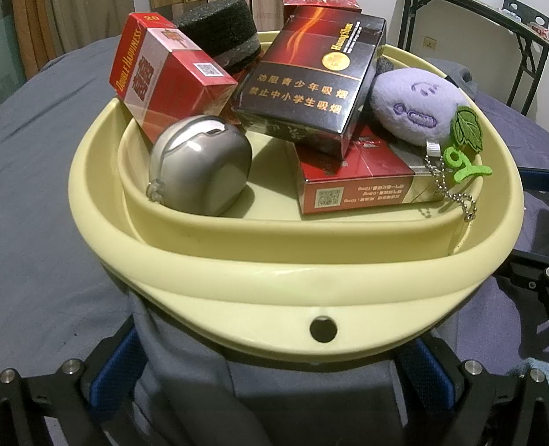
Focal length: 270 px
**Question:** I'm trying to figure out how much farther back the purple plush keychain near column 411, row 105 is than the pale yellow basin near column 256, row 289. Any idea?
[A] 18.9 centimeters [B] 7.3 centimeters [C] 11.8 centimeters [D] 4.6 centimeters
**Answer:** D

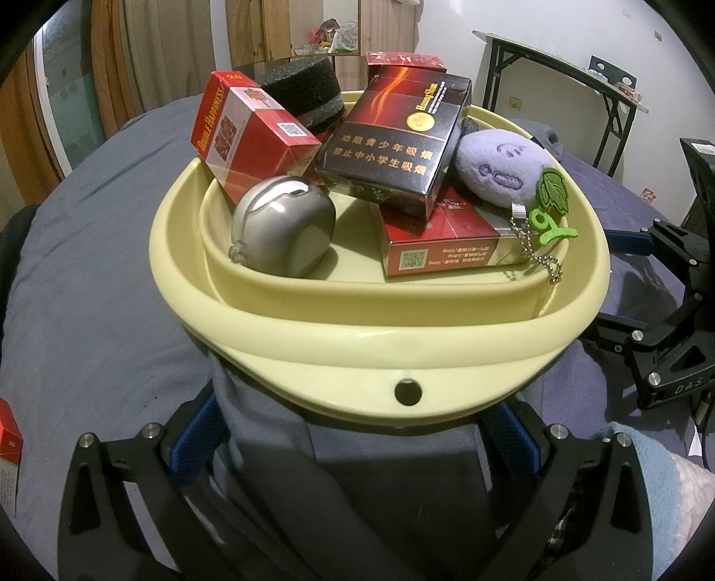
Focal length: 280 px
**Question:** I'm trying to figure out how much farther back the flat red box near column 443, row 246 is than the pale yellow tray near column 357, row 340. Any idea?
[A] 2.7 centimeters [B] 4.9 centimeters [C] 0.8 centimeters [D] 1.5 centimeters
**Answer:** B

